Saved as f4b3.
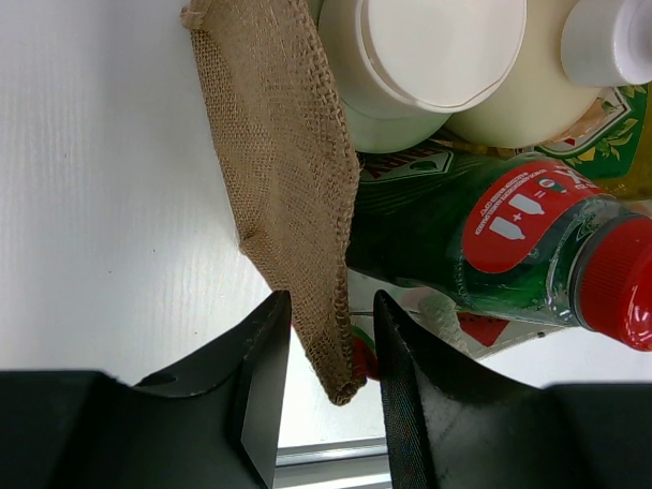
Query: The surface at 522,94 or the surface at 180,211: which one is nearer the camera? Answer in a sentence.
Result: The surface at 522,94 is closer.
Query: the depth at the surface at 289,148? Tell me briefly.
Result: Somewhere near 5.7 inches.
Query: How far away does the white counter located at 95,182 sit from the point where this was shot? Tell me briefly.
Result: 9.1 inches or so.
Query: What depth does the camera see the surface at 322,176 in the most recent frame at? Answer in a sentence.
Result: I'd estimate 4.8 inches.
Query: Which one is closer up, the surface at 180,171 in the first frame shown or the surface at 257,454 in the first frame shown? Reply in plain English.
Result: The surface at 257,454 in the first frame shown, it seems.
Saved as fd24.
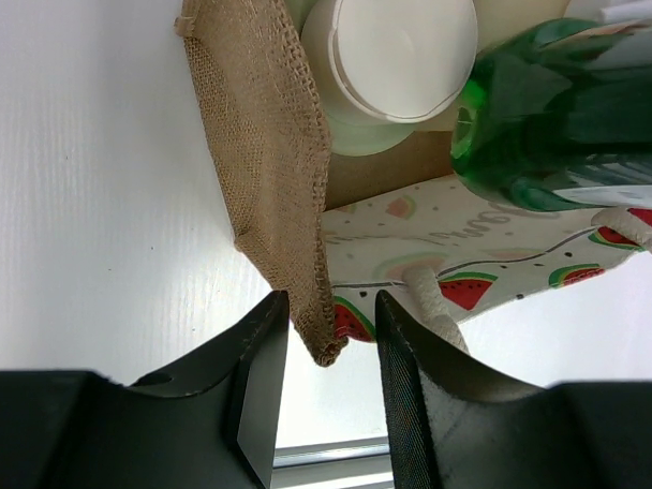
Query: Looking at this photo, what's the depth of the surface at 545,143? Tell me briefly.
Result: Around 4.5 inches.
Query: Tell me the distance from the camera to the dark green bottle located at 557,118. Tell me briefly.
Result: Estimated at 4.4 inches.
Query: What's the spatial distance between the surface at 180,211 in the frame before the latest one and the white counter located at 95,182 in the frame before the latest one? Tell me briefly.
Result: Around 1.8 inches, point to point.
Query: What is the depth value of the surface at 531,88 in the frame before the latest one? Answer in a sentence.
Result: Its depth is about 6.1 inches.
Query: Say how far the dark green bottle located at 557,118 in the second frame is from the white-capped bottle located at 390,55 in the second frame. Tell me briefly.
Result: Roughly 1.9 inches.
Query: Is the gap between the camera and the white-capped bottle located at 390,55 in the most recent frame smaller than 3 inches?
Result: No.
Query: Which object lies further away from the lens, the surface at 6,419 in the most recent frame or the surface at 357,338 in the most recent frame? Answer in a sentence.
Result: It would be the surface at 357,338 in the most recent frame.
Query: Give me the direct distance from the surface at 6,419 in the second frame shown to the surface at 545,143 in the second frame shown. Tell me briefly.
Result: 5.0 inches or so.
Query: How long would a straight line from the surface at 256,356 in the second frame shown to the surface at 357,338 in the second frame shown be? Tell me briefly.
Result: Approximately 2.0 inches.
